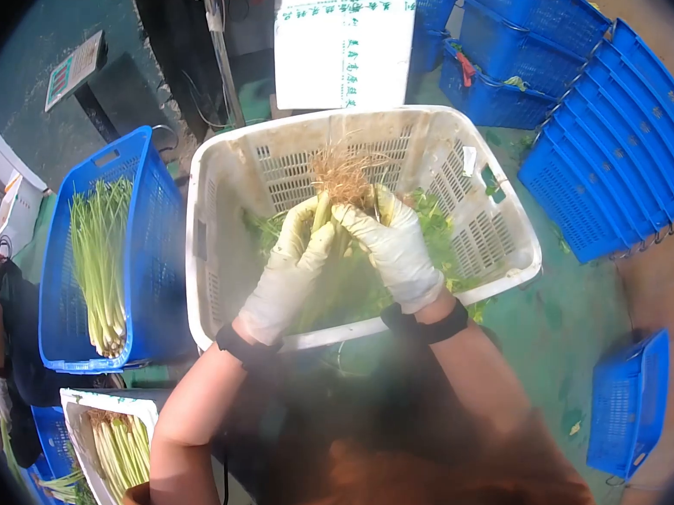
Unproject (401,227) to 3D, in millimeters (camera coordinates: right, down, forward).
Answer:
(60, -23, 242)

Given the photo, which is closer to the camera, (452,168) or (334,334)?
(334,334)

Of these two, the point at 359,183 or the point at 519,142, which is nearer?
the point at 359,183

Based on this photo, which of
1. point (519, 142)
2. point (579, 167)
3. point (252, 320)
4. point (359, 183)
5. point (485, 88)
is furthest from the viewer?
point (519, 142)

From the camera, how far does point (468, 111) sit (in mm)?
1005

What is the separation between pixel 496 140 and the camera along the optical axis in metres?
1.067

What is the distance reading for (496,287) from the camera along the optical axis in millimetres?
408

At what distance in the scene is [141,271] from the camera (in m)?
0.442

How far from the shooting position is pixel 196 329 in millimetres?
377

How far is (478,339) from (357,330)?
185 mm

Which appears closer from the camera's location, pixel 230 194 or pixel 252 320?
pixel 252 320

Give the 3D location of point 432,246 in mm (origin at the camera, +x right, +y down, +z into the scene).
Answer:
(298, -20, 790)

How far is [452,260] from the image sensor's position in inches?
29.88

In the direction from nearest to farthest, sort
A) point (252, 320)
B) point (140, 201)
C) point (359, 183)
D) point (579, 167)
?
point (359, 183), point (252, 320), point (140, 201), point (579, 167)

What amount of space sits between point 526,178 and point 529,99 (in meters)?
0.430

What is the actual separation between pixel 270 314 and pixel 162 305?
0.487 metres

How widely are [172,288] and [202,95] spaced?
2.465 ft

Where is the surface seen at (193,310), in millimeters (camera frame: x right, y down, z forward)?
(-241, 95, 390)

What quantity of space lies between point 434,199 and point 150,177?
2.691ft

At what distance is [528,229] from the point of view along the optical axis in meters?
0.448

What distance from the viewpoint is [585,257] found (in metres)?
0.777

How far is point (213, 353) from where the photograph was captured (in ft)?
0.778

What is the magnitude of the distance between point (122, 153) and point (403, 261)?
0.834 m
